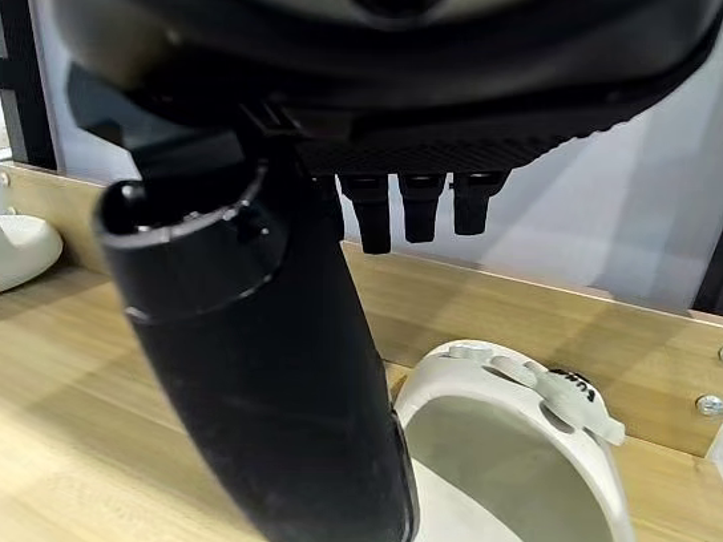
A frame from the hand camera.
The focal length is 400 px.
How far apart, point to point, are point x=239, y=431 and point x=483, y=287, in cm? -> 21.8 centimeters.
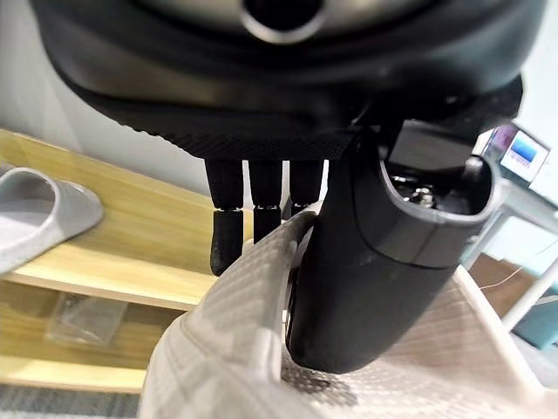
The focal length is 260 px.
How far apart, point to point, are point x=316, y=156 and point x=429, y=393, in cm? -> 8.4 centimeters.
